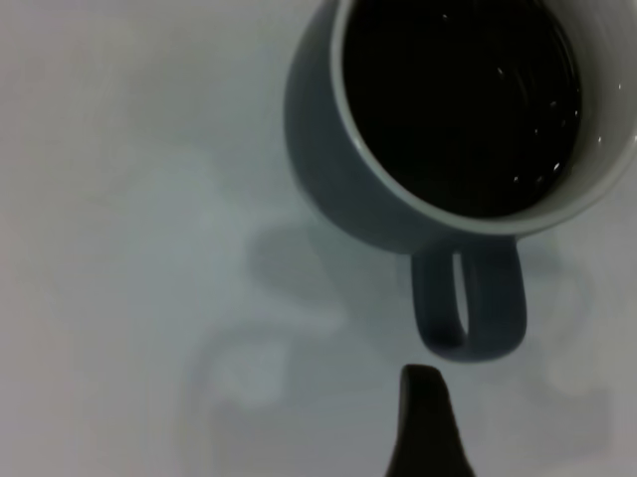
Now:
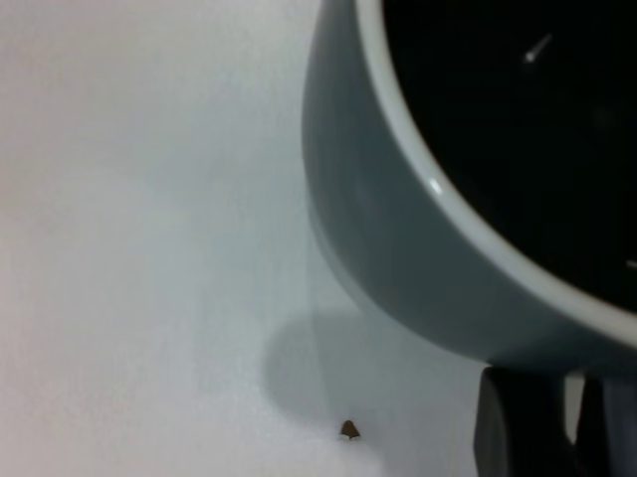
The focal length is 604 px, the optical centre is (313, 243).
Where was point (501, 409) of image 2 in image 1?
on the gripper
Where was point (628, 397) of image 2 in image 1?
on the gripper
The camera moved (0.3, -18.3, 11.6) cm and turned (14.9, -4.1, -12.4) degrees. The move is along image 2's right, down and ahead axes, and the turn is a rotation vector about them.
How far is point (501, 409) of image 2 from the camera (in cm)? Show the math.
In image 1: it moves with the camera, so can't triangulate
Depth: about 10.5 cm
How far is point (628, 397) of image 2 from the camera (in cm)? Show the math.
In image 1: it moves with the camera, so can't triangulate
Depth: about 11.0 cm
